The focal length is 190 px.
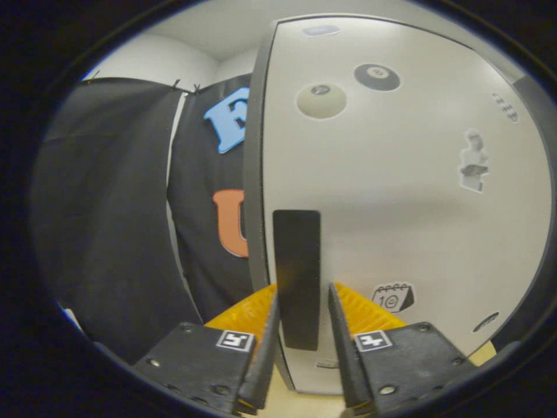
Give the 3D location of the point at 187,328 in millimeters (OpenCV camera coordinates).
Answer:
(-46, 63, 65)

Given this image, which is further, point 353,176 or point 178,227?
point 178,227

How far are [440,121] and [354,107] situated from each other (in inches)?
3.00

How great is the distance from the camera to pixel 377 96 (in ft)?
0.383

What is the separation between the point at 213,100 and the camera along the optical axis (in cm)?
85.3

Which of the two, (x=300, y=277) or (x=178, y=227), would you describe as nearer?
(x=300, y=277)

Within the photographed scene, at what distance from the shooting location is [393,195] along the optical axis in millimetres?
121

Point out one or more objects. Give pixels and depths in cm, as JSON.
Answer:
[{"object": "shoe cabinet door", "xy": [402, 191], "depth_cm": 11.8}]

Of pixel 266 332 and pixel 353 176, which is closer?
pixel 266 332

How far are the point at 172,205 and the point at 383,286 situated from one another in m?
0.995

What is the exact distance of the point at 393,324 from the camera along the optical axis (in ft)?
0.220

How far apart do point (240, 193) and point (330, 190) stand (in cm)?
69.5

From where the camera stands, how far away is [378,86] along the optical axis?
115 millimetres

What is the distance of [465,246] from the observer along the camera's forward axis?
0.097 metres

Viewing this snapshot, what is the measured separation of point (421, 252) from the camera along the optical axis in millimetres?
112

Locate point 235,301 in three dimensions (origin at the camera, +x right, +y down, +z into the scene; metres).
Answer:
(-0.218, 0.490, 0.781)

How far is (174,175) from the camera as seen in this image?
0.890 metres

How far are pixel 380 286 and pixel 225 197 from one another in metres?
0.773
